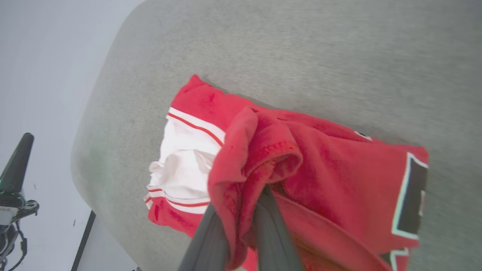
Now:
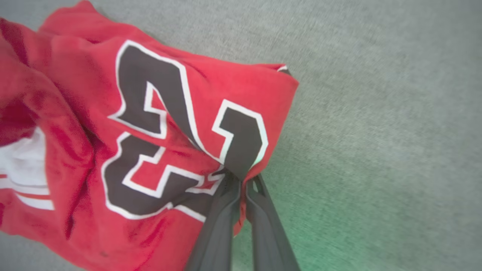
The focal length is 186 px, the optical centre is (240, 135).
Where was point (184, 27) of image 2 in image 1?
[290, 82]
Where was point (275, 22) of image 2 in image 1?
[366, 65]
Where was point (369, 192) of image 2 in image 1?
out of view
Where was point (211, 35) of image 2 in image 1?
[313, 85]
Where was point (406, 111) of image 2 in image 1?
out of view
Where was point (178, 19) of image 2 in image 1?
[284, 76]
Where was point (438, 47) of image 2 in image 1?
out of view
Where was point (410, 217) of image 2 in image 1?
out of view
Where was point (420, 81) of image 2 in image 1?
out of view
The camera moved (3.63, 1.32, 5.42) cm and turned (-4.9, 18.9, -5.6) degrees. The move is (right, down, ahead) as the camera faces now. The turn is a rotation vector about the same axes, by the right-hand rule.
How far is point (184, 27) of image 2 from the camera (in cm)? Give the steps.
Match in image 1: (290, 82)
Lens distortion: small
Without the rotation = (290, 82) rotated by (4.9, -18.9, 5.6) degrees = (234, 69)
Shift in x = 234 - 184 = 50 px
Pixels from centre = 234 - 240 = -6 px
Depth = (focal length × move right - pixels from centre × move ahead) / shift = (186 × 3.63 - (-6) × 5.42) / 50 = (675.18 - (-32.52)) / 50 = 707.7 / 50 = 14.2 cm
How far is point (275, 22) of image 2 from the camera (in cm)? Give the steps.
Match in image 1: (366, 65)
Lens distortion: small
Without the rotation = (366, 65) rotated by (4.9, -18.9, 5.6) degrees = (299, 67)
Shift in y = 67 - 22 = 45 px
Pixels from centre = 67 - 135 = -68 px
Depth = (focal length × move down - pixels from centre × move ahead) / shift = (186 × 1.32 - (-68) × 5.42) / 45 = (245.52 - (-368.56)) / 45 = 614.08 / 45 = 13.6 cm
